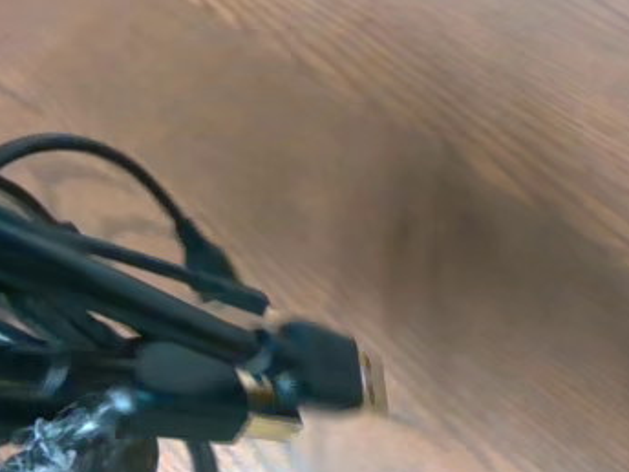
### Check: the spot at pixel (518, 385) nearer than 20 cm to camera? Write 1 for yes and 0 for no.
0

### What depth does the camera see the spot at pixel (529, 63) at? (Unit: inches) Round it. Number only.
20

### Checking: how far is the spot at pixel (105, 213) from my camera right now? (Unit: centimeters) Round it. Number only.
52

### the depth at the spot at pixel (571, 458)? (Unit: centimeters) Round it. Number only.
35

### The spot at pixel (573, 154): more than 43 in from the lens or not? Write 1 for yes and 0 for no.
0

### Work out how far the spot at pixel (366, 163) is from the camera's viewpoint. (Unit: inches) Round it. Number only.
19

